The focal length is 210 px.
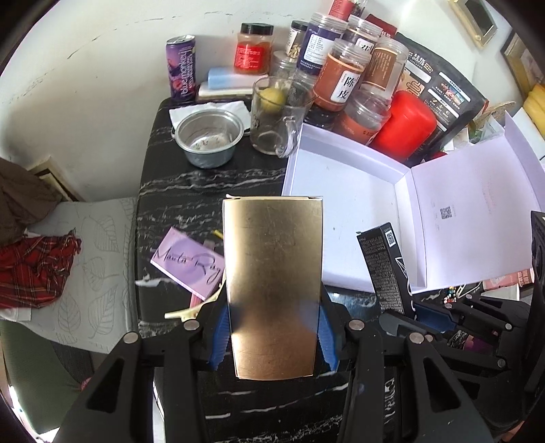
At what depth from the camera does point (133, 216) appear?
0.534 metres

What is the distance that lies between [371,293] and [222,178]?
27.9 centimetres

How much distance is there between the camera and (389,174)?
1.117 feet

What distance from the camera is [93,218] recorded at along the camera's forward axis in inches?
19.32

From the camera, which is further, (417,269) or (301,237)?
(417,269)

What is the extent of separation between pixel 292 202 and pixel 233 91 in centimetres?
37.4

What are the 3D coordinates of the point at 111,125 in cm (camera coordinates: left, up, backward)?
(41.4, 27.1, -37.0)

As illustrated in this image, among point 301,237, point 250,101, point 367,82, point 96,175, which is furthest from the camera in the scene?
point 96,175

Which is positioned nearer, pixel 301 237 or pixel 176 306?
pixel 301 237

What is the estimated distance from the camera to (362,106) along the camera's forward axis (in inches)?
10.81

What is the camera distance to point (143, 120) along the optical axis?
0.398 metres

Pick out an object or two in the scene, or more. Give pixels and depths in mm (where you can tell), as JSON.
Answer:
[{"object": "purple booklet", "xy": [191, 264], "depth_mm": 217}, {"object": "metal bowl", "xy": [207, 136], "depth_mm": 311}, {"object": "cushioned seat", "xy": [85, 266]}, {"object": "table", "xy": [191, 190], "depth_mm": 281}, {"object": "gold box", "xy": [272, 283], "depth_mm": 93}]

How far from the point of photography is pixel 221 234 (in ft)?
0.868

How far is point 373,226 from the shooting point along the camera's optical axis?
1.022 ft

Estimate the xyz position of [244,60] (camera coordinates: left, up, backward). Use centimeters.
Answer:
(5.0, 30.9, -28.5)

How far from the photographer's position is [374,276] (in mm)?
149

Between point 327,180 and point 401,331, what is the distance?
0.261 m

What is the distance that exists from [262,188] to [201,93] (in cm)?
24.8
